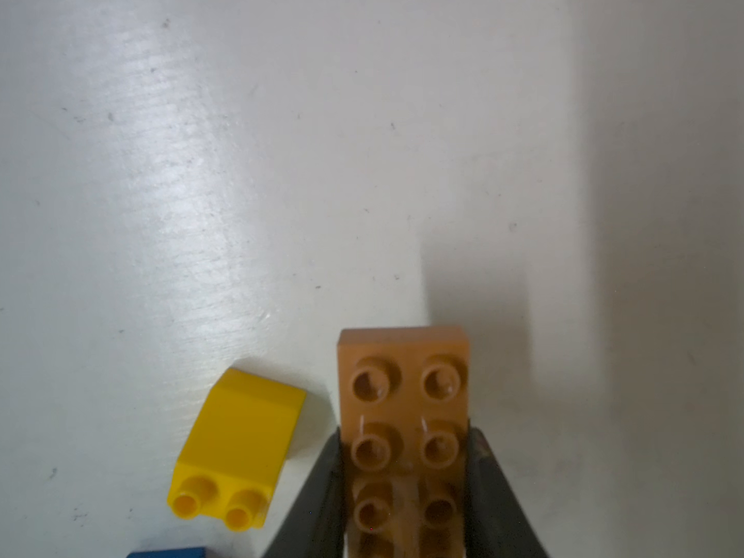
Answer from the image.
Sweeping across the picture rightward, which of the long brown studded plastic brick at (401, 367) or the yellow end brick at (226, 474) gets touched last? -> the long brown studded plastic brick
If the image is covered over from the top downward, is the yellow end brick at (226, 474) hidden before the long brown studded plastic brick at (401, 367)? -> no
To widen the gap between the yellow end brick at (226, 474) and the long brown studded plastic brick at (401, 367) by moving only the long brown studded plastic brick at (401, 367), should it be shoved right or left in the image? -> right
